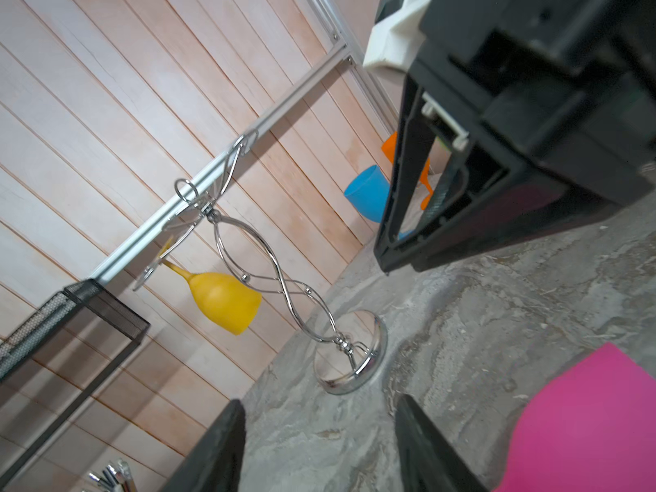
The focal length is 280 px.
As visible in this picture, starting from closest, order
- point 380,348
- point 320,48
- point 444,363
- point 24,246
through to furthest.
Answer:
point 444,363 < point 380,348 < point 24,246 < point 320,48

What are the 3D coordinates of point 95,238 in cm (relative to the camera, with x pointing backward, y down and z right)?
(-52.4, -1.4, -45.4)

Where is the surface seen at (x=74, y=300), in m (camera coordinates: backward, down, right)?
(-0.387, 0.074, -0.369)

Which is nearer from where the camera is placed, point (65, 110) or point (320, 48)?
point (65, 110)

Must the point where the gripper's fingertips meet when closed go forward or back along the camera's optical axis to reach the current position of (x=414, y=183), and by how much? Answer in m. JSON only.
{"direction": "forward", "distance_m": 0.034}

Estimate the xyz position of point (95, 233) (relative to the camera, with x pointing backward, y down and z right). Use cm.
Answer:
(-52.4, -2.2, -45.5)

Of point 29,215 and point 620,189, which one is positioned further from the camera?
point 29,215

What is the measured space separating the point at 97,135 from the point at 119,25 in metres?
0.207

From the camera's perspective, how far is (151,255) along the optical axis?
56.3cm

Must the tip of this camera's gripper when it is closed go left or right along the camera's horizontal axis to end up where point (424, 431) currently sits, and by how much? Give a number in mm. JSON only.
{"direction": "right", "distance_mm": 30}

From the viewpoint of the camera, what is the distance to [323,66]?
669mm

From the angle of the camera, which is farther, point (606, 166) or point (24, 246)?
point (24, 246)

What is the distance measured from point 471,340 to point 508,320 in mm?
48

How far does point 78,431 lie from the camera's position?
51.1 cm

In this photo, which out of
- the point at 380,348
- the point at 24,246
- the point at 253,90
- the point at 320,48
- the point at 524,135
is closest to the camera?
the point at 524,135

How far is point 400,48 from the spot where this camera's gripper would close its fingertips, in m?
0.149

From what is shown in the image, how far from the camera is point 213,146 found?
0.613 meters

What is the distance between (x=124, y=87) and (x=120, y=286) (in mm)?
371

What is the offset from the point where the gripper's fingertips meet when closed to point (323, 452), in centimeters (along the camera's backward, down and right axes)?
(-27.9, 21.3, -0.2)

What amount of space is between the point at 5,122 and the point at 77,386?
18.36 inches

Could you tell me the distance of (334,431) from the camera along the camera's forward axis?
38.5 centimetres

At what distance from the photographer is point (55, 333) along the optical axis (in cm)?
40.7

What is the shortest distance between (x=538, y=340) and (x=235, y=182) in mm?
600

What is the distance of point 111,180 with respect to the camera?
53.6 centimetres

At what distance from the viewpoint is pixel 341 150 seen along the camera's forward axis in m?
0.745

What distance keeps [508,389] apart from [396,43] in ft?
1.024

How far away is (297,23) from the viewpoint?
26.64 inches
